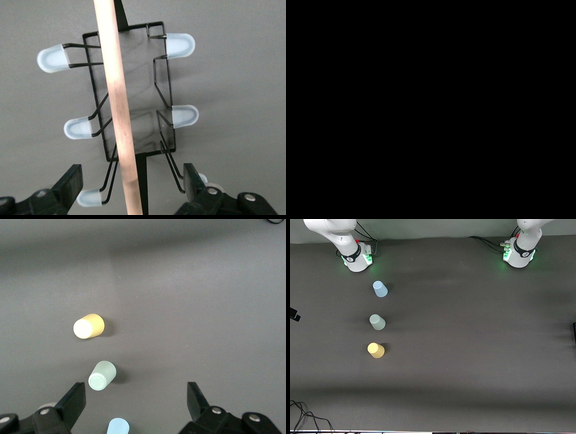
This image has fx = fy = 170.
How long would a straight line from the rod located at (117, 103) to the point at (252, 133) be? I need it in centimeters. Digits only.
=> 30.5
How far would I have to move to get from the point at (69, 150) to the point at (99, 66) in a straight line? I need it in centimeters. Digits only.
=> 16.3
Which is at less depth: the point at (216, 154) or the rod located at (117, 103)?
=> rod located at (117, 103)
